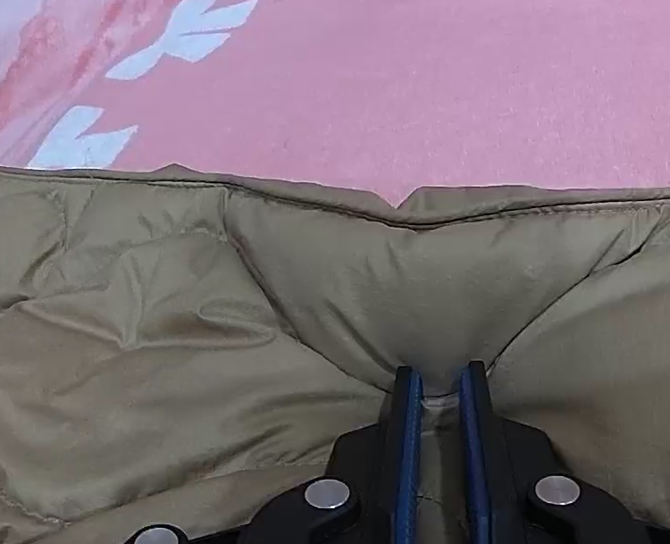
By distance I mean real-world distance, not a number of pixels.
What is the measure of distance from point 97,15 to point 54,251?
345mm

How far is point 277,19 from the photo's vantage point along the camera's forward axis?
1.161ft

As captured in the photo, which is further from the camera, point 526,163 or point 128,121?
point 128,121

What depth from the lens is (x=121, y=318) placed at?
0.145 metres

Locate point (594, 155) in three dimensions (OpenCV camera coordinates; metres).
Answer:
(0.100, -0.045, 0.195)

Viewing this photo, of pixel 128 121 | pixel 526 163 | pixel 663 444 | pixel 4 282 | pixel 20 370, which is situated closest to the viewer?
pixel 663 444

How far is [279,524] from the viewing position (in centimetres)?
7.1

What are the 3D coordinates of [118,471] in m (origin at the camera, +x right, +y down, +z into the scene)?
(-0.051, 0.045, 0.115)

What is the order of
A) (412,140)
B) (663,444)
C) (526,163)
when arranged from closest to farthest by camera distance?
(663,444) → (526,163) → (412,140)

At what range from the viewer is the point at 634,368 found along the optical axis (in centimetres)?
9.4

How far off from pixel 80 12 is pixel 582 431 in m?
0.489

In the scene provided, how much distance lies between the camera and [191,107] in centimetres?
30.7

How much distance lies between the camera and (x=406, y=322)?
0.126 m

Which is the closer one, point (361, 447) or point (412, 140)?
point (361, 447)

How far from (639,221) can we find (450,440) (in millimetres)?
70

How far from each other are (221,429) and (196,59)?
0.976 feet

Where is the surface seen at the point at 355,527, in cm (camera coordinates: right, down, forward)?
(0.2, 3.7, 7.4)

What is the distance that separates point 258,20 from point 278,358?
0.304 metres

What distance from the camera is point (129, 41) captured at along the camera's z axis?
1.328 ft

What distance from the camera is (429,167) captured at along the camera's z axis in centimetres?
21.7

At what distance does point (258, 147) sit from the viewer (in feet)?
0.856

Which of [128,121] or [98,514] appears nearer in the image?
[98,514]

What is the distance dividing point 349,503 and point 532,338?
58mm
